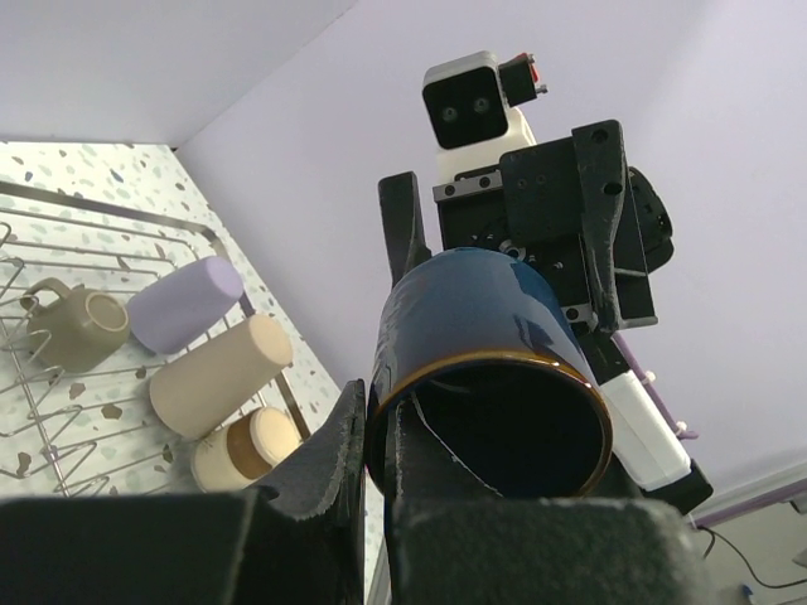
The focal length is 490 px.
I need to know whether the lavender cup is too wide for fingers that open to 15 centimetres. Is it?
=> Nope.
Along the camera's axes, how far is it from the beige tumbler seen at [221, 374] to the lavender cup seen at [185, 303] in each of left/right, up/down and forward/back? In cm, please. No need to be exact. Positive means right and down and forward.
=> (-5, -7, 3)
